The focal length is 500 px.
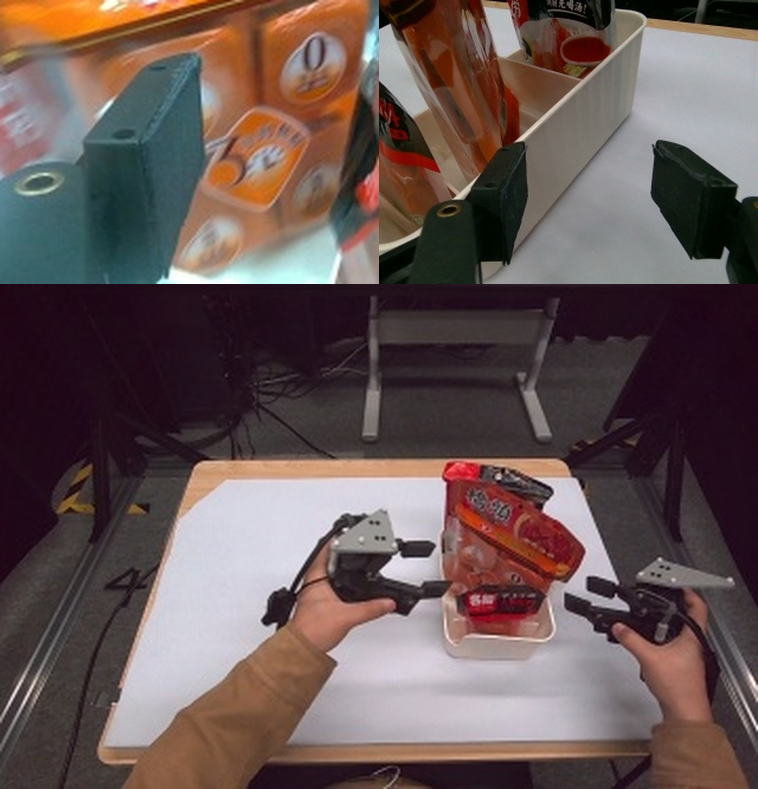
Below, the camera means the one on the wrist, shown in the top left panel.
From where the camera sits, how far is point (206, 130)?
0.753 feet

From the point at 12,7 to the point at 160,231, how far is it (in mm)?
123

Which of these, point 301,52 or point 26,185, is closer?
point 26,185

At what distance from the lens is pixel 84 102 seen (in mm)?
206

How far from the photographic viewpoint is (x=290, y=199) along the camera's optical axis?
270 millimetres

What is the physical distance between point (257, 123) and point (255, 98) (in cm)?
1.4

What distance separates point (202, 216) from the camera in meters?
0.253

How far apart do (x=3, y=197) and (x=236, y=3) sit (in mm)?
147

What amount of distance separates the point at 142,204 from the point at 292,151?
18.2 cm

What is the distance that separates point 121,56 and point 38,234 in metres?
0.134

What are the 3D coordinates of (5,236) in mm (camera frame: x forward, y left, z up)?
(71, 23, -12)

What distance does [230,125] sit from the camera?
233 millimetres

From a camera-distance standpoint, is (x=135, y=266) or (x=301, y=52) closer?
(x=135, y=266)

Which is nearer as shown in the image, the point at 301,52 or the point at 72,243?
the point at 72,243

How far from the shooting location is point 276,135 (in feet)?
0.807

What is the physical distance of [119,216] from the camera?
8.4 cm

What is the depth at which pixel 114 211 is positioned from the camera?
0.084m

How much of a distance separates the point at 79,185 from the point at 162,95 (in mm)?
23

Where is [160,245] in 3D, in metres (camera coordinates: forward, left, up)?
(0.086, 0.004, -0.017)

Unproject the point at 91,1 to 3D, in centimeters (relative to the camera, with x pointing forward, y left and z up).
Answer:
(18.5, 3.3, 5.0)

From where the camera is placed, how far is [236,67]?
218 millimetres
